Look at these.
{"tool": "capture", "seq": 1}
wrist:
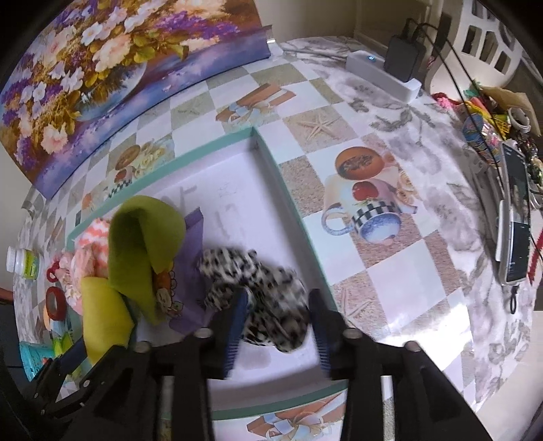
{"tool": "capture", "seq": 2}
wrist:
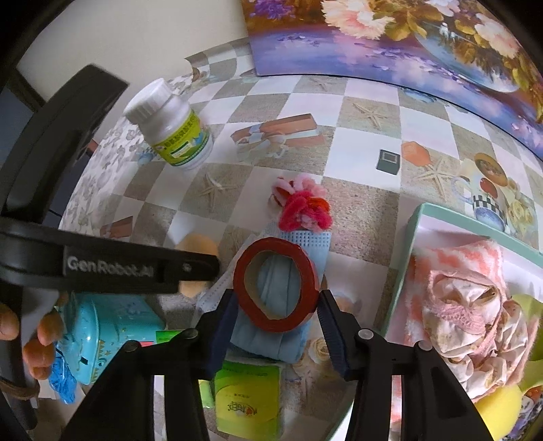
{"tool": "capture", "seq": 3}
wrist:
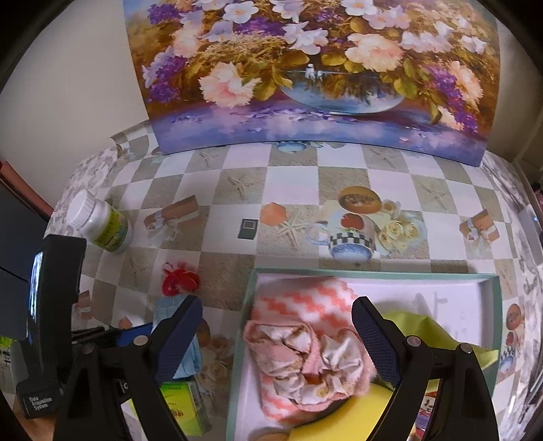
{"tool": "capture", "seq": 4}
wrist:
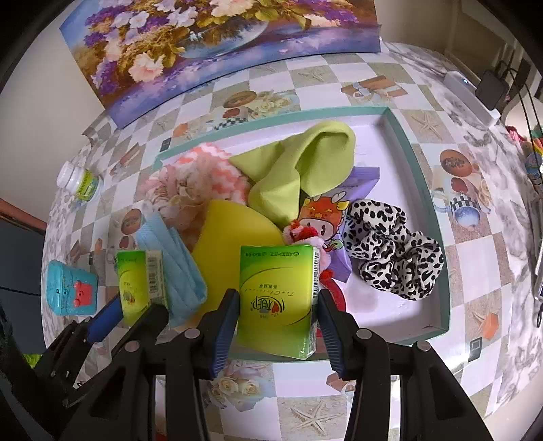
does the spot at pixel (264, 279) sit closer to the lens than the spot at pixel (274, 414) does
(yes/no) yes
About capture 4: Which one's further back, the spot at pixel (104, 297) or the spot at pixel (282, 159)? the spot at pixel (104, 297)
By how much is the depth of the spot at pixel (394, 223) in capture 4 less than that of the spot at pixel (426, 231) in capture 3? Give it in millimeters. 69 millimeters
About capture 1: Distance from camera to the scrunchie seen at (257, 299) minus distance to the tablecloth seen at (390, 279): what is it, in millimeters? approx. -30 millimeters
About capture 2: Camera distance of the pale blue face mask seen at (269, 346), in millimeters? approx. 119 millimeters
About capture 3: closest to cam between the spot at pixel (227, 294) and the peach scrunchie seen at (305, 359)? the peach scrunchie seen at (305, 359)
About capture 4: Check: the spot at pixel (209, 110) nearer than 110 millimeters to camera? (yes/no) no
